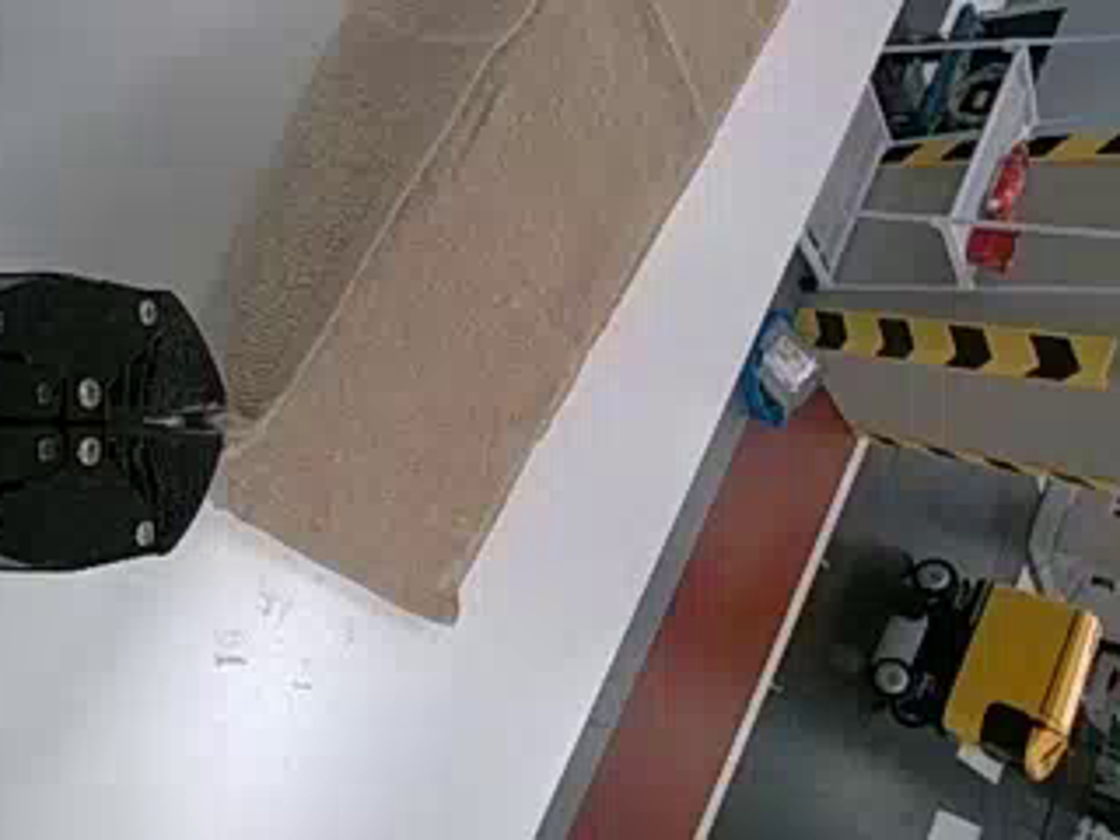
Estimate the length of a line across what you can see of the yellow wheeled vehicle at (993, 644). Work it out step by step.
Physical size ≈ 73.0 cm
Opposite edges: (957, 737), (1016, 588)
Size in pixels = √((1016 - 957)² + (737 - 588)²) = 160 px
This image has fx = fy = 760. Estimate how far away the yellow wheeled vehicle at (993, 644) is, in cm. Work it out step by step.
Distance = focal length × physical size / size in pixels = 760 × 73.0 / 160 = 346.8 cm
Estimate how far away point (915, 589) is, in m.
3.86
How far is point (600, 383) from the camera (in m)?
0.52
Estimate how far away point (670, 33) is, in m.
0.47
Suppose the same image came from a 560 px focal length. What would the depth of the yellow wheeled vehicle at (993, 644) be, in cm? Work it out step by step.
Distance = focal length × physical size / size in pixels = 560 × 73.0 / 160 = 255.5 cm
